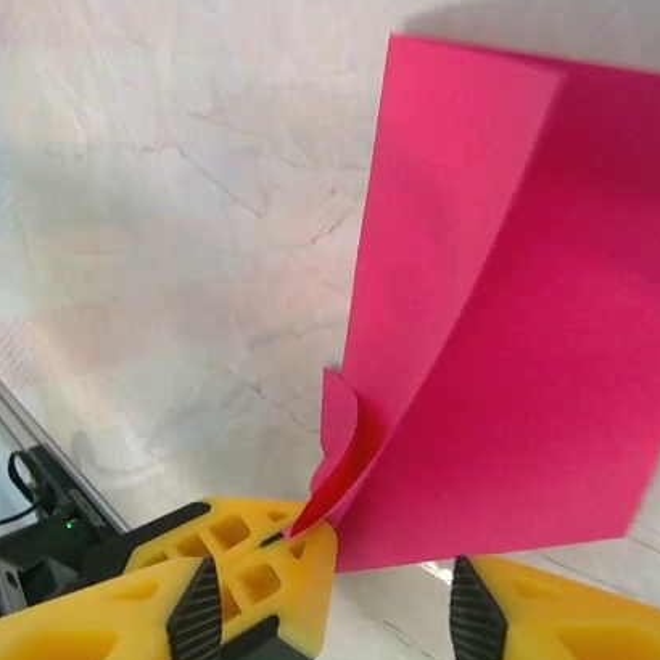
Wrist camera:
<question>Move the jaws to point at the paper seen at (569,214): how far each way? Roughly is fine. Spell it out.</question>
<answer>right: two inches; up: two inches</answer>
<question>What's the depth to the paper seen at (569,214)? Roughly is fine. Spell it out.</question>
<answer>five inches</answer>
